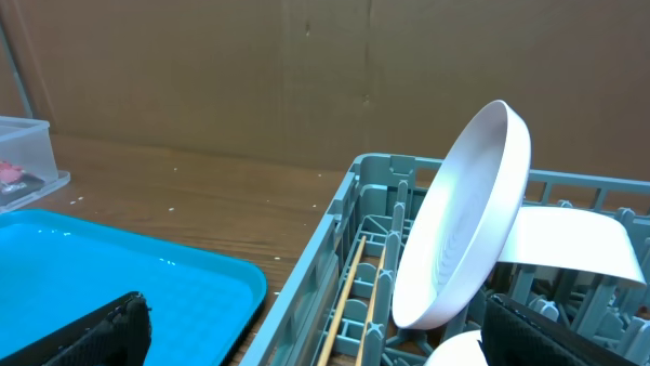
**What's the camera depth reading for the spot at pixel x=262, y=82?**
63.3 cm

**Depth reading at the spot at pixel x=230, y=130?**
69.4 cm

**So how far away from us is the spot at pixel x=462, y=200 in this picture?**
31.5 cm

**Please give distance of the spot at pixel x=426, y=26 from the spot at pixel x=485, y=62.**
10.0 cm

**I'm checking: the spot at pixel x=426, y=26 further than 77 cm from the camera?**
no

